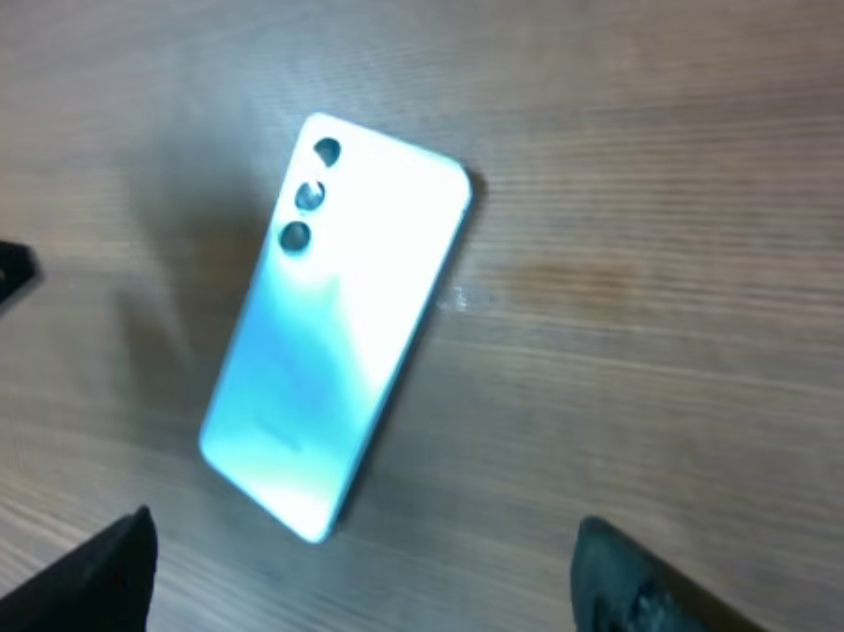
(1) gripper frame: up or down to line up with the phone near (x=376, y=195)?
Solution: Up.
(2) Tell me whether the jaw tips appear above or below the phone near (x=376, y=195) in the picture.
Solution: Below.
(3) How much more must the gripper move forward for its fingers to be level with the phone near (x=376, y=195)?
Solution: 0.140 metres.
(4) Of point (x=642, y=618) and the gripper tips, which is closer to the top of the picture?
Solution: The gripper tips.
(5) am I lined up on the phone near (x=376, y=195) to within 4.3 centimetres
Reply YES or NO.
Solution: YES.
